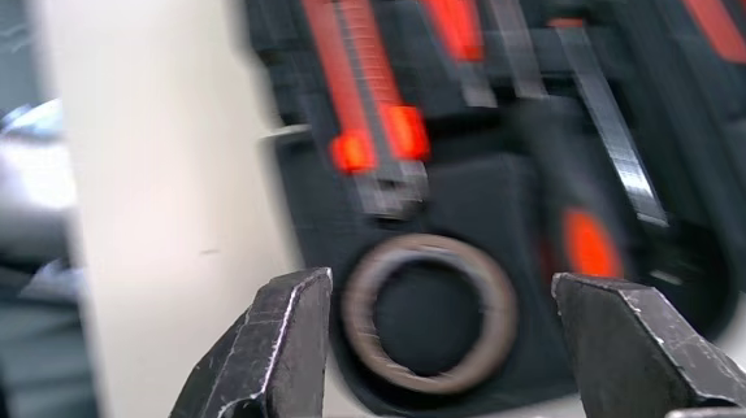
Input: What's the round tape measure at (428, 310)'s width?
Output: Around 5.5 centimetres across.
